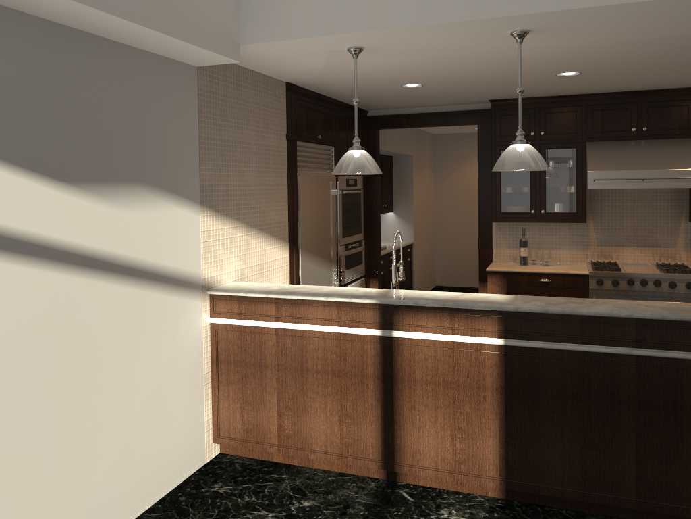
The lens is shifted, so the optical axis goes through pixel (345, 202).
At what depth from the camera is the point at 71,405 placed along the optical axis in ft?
9.01

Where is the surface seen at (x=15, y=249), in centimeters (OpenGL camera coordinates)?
(-137, -19, -247)

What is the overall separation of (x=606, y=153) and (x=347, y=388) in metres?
3.58

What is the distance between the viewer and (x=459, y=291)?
9637mm

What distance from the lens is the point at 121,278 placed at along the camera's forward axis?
10.0ft

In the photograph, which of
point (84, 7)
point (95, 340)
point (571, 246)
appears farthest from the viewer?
point (571, 246)

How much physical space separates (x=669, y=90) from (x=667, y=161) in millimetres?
693

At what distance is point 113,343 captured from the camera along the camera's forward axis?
300 centimetres

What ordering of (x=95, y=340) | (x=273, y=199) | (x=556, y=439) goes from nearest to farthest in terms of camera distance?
(x=95, y=340) → (x=556, y=439) → (x=273, y=199)

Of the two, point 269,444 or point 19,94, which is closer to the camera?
point 19,94

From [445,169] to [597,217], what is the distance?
4.22m

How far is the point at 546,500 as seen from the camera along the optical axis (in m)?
3.21

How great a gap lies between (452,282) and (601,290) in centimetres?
474

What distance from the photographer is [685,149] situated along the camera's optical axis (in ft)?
17.7

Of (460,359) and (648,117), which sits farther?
(648,117)

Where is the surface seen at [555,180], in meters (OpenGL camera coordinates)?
(2.08, 0.23, -5.91)

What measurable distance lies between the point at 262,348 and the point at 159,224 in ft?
3.30

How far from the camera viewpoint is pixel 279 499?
3323mm

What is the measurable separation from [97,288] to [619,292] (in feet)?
14.7

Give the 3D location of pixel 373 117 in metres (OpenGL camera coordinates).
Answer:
(0.32, 0.98, -6.83)

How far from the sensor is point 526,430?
317 cm

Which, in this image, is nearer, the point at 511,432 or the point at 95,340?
the point at 95,340

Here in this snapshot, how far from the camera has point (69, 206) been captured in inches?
108
